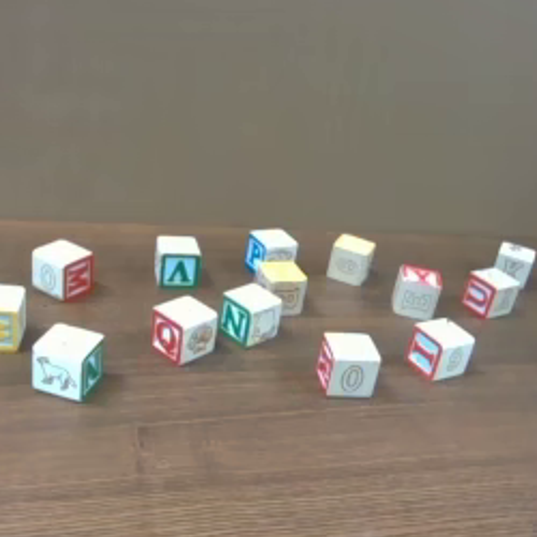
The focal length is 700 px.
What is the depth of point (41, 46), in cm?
53.3
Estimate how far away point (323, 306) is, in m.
0.537
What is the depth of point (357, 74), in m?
0.610
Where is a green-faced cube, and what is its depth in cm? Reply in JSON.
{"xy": [250, 314], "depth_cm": 45.6}
